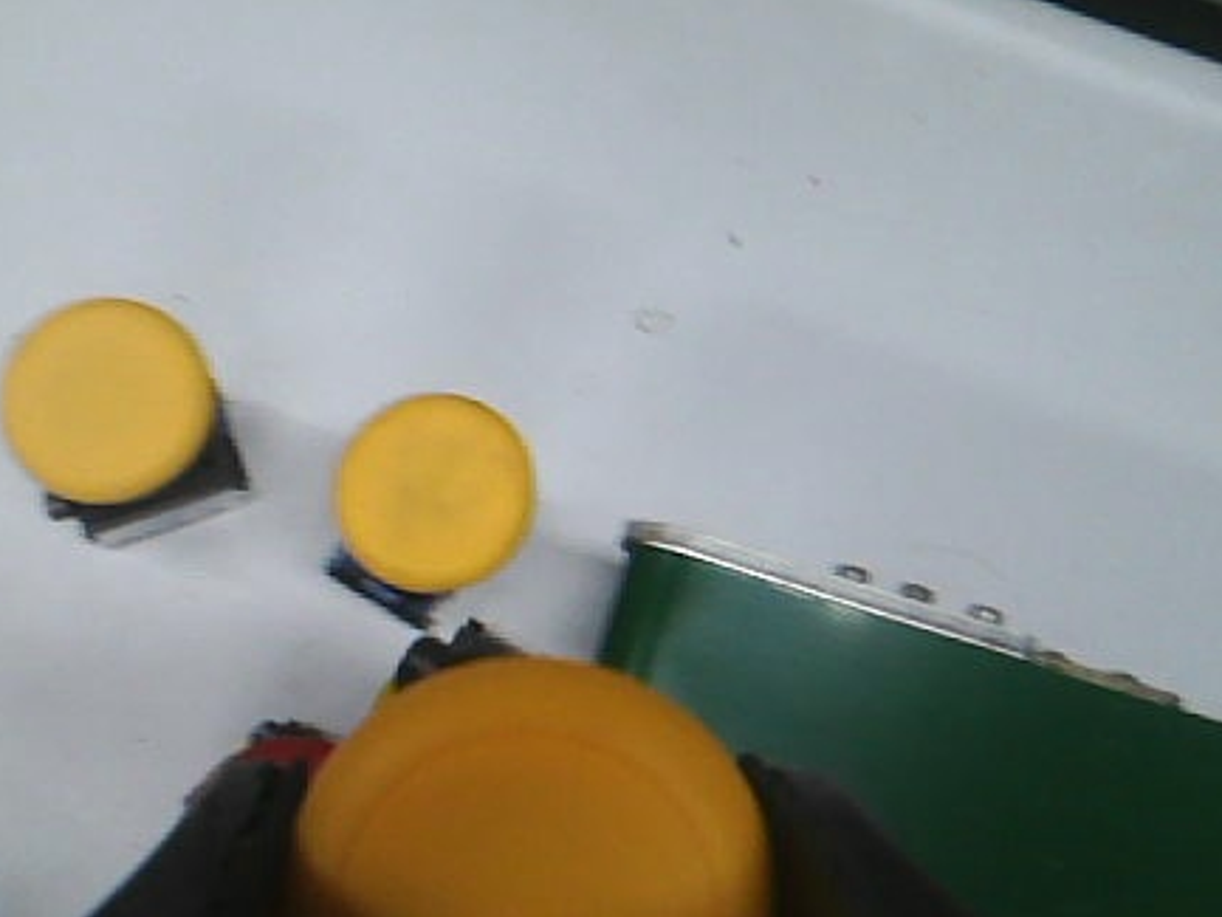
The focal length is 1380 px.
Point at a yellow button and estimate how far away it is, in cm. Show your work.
Position in the image: (111, 393)
Endpoints: (35, 328), (181, 473)
Size in pixels = √((181 − 35)² + (473 − 328)²) = 206 px
Physical size ≈ 3.7 cm
Distance = focal length × physical size ÷ size in pixels = 1380 × 3.7 ÷ 206 = 24.8 cm
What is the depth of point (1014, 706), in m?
0.27
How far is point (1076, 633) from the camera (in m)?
0.34
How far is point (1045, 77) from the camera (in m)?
0.37
